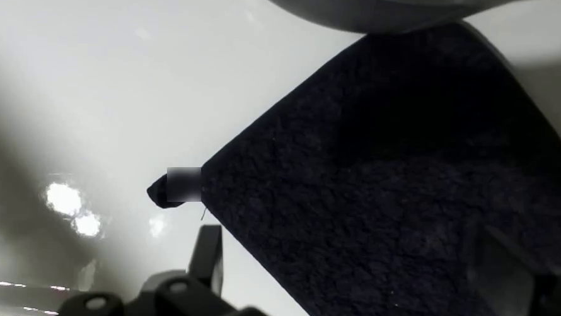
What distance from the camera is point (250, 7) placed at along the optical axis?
0.759 ft

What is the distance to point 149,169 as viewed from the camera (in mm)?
247

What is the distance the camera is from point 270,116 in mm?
239

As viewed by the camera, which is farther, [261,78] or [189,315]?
[261,78]

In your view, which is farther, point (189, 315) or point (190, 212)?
point (190, 212)

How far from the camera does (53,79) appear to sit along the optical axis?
0.240 metres

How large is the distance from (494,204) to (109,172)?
0.672ft

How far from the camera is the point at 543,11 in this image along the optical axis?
0.232 m

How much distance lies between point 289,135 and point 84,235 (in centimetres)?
12.8

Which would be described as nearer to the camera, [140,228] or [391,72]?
[391,72]

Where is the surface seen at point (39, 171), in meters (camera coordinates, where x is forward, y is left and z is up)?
(0.249, 0.132, -0.008)

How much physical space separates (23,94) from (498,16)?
24.3 centimetres

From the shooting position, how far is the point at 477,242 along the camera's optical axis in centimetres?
15.8

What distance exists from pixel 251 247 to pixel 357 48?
0.117 meters

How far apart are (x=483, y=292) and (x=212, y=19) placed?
6.72 inches

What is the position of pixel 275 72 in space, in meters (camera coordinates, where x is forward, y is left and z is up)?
(0.237, 0.003, 0.043)

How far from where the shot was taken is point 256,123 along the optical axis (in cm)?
24.0

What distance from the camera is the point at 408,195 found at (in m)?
0.244

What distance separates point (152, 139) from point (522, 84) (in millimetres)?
191

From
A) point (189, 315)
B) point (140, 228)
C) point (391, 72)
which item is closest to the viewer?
point (189, 315)

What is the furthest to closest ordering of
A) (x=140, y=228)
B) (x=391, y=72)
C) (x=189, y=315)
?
1. (x=140, y=228)
2. (x=391, y=72)
3. (x=189, y=315)

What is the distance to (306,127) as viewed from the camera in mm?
238

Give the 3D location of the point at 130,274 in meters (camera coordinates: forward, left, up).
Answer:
(0.258, 0.086, -0.067)
